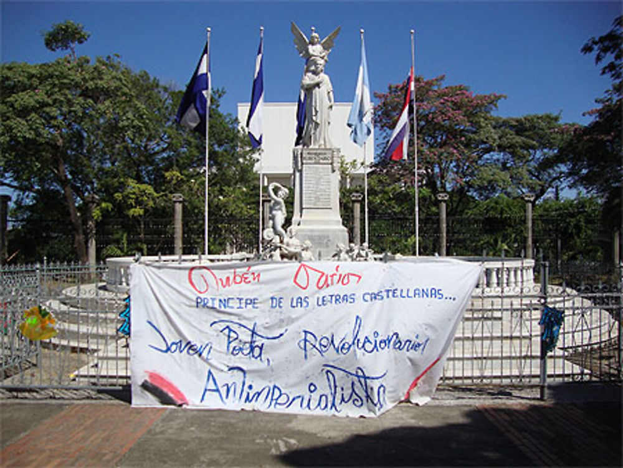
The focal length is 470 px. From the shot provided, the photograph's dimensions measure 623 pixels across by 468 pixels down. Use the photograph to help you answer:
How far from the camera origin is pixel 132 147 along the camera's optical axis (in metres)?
23.1

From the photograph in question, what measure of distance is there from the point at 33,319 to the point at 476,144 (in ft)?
78.0

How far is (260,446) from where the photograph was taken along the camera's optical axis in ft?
15.8

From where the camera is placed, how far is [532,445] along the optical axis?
4871mm

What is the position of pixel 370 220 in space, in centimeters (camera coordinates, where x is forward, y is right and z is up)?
(2098, 267, 61)

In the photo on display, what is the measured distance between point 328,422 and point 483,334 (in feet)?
13.0

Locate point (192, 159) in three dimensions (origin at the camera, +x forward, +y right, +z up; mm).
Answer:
(24000, -6120, 3835)

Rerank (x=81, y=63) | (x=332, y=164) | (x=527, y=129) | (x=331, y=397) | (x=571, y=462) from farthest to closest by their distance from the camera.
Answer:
1. (x=527, y=129)
2. (x=81, y=63)
3. (x=332, y=164)
4. (x=331, y=397)
5. (x=571, y=462)

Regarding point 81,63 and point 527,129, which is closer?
point 81,63

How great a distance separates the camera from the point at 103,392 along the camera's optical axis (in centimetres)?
639

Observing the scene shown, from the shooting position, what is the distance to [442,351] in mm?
5754

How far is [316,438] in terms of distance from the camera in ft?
16.4

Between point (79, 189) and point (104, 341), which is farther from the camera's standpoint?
point (79, 189)

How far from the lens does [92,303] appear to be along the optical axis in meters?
10.7

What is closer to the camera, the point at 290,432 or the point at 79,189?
the point at 290,432

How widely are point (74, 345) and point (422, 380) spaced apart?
6.35m

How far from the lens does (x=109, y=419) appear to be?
550 cm

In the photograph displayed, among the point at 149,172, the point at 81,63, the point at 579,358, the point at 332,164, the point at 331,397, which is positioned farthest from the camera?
the point at 149,172

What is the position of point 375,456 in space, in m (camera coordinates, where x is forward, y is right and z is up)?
(4.60, 0.63, -2.19)

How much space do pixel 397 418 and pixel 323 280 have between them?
183cm

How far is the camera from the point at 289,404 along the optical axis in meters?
5.52

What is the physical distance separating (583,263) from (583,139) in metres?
4.89

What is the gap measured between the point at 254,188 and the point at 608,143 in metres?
17.2
